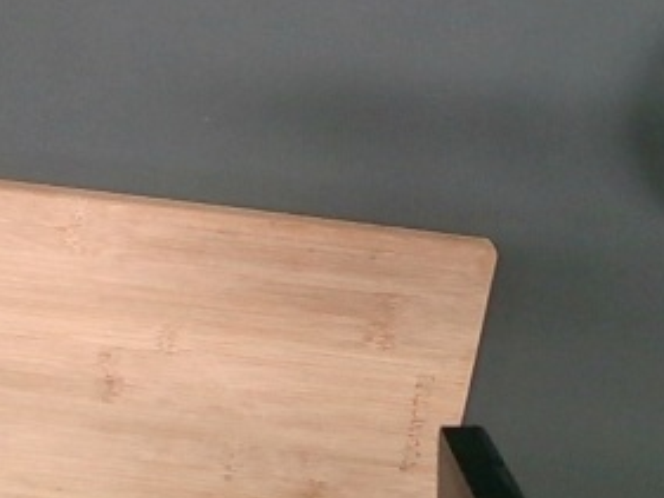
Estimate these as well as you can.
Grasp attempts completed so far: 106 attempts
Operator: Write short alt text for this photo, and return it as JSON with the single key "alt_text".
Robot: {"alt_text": "A light wooden board with a rounded corner on a plain dark grey surface, with a dark object at the bottom edge"}
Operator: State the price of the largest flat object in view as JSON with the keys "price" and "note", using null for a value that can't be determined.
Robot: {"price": null, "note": "The photo doesn't show what it cost, so I can't tell."}
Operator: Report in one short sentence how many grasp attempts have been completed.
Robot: 106 grasp attempts have been completed so far.
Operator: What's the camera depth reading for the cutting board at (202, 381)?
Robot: The range from the camera to the cutting board at (202, 381) is 55.4 centimeters.
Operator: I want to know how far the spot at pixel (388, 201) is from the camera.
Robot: The distance between the camera and the spot at pixel (388, 201) comes out to 53.1 centimeters.
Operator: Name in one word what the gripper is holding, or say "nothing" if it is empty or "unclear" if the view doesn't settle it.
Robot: Unclear
